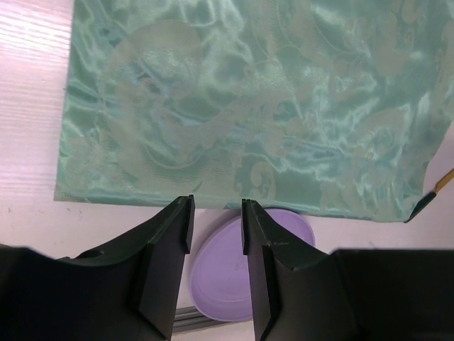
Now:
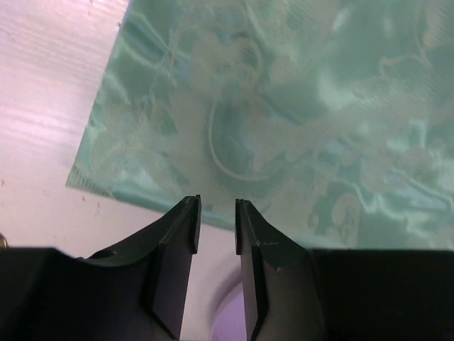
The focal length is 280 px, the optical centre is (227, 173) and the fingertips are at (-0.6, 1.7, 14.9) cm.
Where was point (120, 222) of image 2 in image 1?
[98, 220]
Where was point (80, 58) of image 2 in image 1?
[44, 115]
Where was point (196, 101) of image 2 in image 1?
[127, 124]
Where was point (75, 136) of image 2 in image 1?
[52, 165]
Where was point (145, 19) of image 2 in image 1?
[79, 81]
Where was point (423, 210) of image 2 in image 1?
[322, 161]
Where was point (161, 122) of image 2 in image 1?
[107, 143]
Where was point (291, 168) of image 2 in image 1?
[209, 153]
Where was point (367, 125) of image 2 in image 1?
[252, 111]
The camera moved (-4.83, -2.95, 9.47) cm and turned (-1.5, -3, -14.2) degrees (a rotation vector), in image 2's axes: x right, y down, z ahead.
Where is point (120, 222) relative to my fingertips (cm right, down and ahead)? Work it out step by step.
Same point in image 1: (98, 220)
Lens distortion: small
With the camera's turn undone = (98, 220) rotated by (1.5, 3, 14.2) degrees = (109, 181)
Shift in y = 181 - 222 = -41 px
Pixels from centre = 181 - 173 = 8 px
Depth = (focal length · move down - pixels from centre · move ahead) / shift = (280 · (-2.95) - 8 · 9.47) / (-41) = (-826 - 75.76) / (-41) = -901.76 / (-41) = 22.0 cm
Right of the camera = (x - centre x) · depth / focal length = (120 - 227) · 22.0 / 280 = -8.4 cm
Down from the camera = (y - centre y) · depth / focal length = (222 - 173) · 22.0 / 280 = 3.9 cm
Offset = (right, down, depth) - fingertips = (-8.4, 3.9, 22.0) - (-0.6, 1.7, 14.9) = (-7.8, 2.2, 7.1) cm
Would closing now pinch that exact spot? no
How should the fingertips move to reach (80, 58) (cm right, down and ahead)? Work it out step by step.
Same point in image 1: (44, 115)
Lens distortion: small, but the point shifts too little to triangulate reliably
Depth by eye ≈ 16.0 cm
Right of the camera = (x - centre x) · depth / focal length = (80 - 227) · 16.0 / 280 = -8.4 cm
Down from the camera = (y - centre y) · depth / focal length = (58 - 173) · 16.0 / 280 = -6.6 cm
Offset = (right, down, depth) - fingertips = (-8.4, -6.6, 16.0) - (-0.6, 1.7, 14.9) = (-7.8, -8.3, 1.1) cm
Would closing now pinch that exact spot? no
